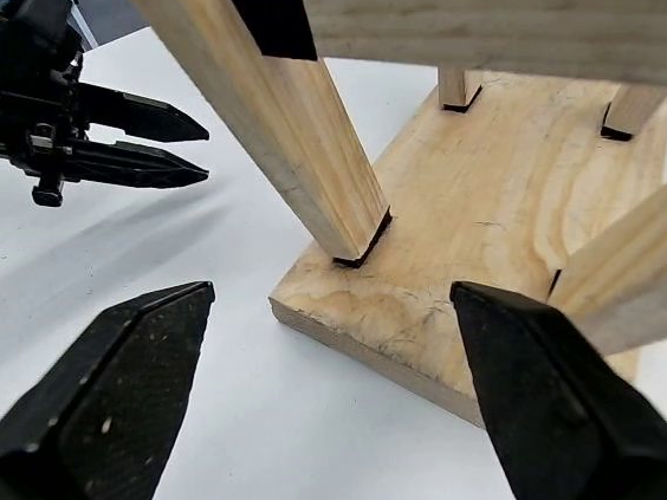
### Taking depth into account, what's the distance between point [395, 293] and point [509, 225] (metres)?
About 0.067 metres

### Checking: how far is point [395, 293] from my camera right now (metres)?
About 0.158 metres

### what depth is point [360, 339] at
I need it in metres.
About 0.148 metres

